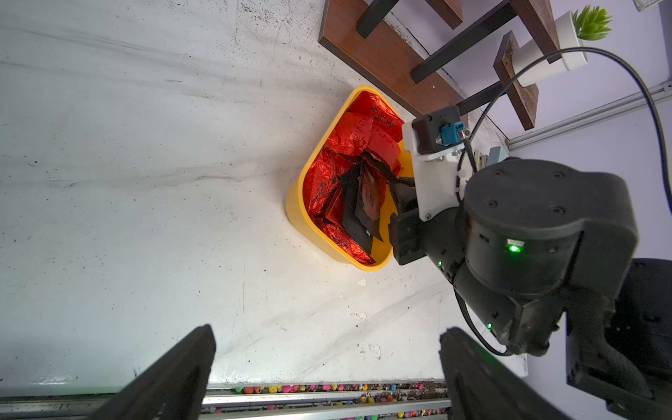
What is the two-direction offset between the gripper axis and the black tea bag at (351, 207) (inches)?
Move the gripper 1.1 in to the right and 1.8 in down.

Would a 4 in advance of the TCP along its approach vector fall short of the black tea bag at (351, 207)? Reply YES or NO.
YES

